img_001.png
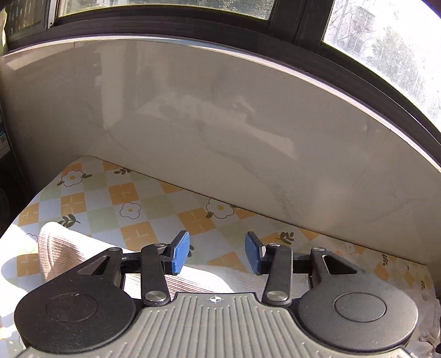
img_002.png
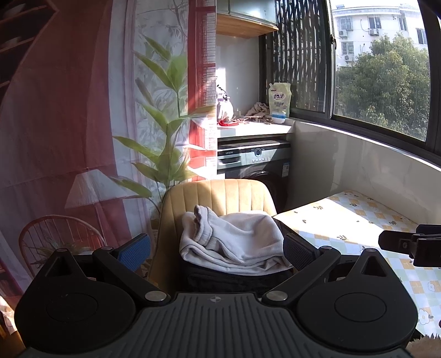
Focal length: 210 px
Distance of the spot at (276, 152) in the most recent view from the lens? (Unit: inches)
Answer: 47.5
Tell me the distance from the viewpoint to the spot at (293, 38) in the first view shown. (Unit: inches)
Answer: 10.8
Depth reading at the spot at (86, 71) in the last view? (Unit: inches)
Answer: 16.9
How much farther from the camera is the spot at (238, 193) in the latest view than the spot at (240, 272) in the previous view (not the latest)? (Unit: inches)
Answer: 16.7
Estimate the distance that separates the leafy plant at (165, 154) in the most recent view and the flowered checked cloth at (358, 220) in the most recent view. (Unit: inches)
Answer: 29.6
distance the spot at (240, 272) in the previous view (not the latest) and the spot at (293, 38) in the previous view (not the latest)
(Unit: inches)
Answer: 16.0
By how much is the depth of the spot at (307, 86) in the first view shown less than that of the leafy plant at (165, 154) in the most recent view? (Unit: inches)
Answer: 16.3
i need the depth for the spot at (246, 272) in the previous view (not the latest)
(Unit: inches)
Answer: 12.1
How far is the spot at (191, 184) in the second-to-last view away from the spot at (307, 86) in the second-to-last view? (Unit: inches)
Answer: 11.3
